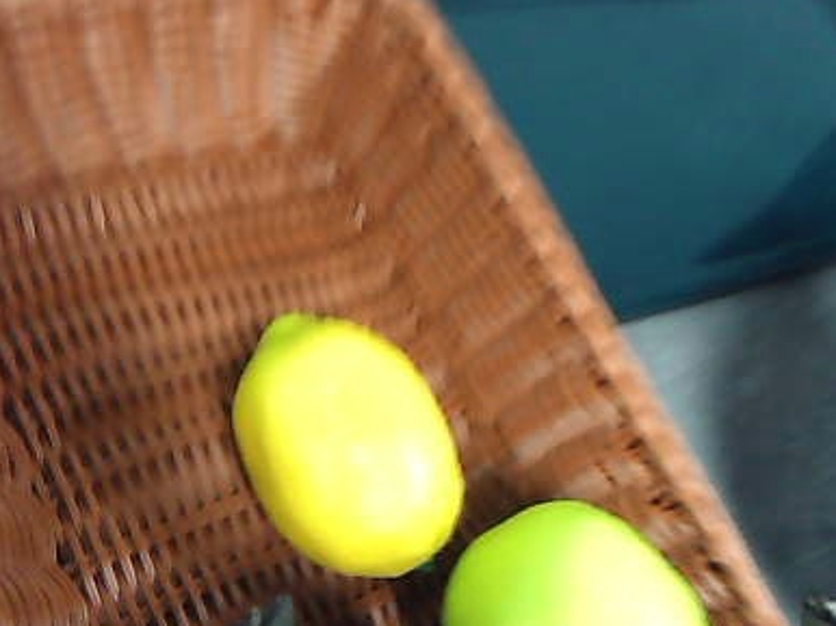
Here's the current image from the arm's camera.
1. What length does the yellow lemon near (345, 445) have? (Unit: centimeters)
Roughly 7.8 centimeters.
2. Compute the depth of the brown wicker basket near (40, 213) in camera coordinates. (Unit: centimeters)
Maybe 30.1 centimeters.
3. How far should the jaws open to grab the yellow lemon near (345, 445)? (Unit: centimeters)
About 5.5 centimeters, judging by the image.
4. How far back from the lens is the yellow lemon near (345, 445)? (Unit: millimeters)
254 millimeters.
